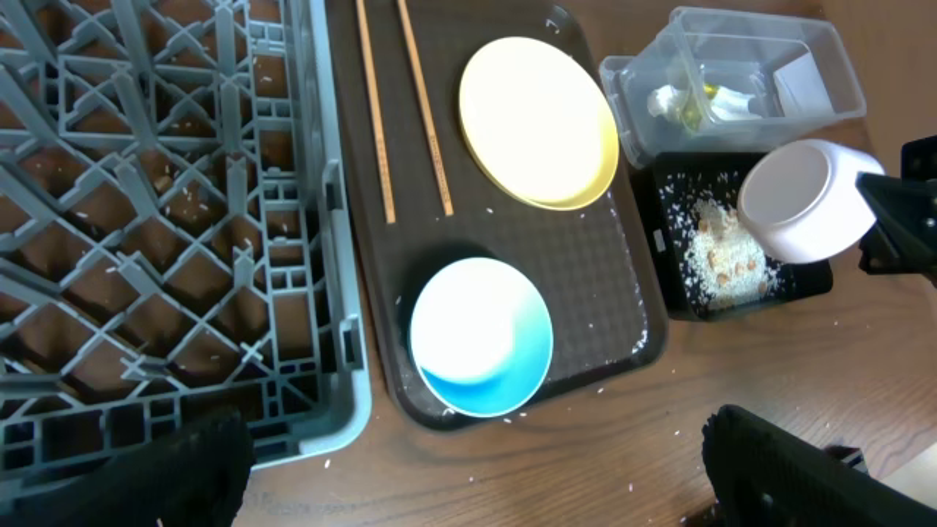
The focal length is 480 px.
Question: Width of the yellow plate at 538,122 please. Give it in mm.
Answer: 186 mm

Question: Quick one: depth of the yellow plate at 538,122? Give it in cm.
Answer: 48.8 cm

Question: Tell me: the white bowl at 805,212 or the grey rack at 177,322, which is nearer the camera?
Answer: The grey rack

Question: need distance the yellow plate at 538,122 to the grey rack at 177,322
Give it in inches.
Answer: 14.4 in

